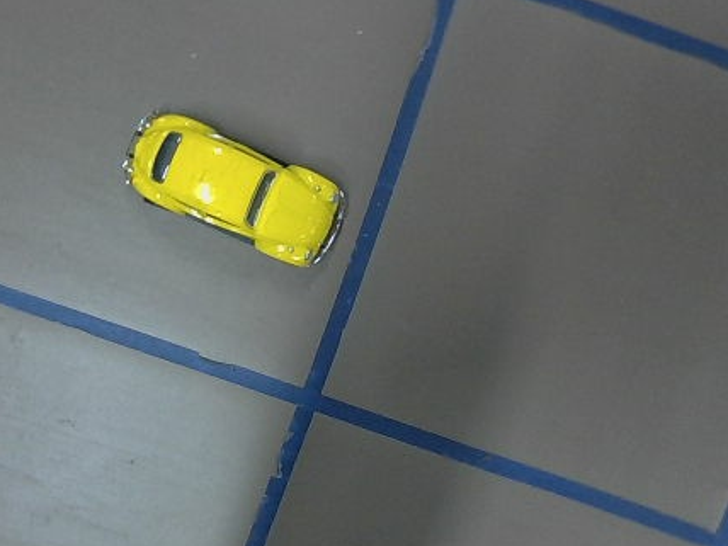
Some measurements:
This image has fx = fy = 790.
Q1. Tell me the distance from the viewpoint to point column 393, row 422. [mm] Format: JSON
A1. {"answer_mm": 423}

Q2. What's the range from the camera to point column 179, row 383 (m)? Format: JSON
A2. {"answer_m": 0.413}

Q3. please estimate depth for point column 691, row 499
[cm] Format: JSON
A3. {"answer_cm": 43.8}

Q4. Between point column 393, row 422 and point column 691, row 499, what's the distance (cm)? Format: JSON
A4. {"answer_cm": 16.8}

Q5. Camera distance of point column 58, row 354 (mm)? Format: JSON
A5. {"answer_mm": 407}

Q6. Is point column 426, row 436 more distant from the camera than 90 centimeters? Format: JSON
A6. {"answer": false}

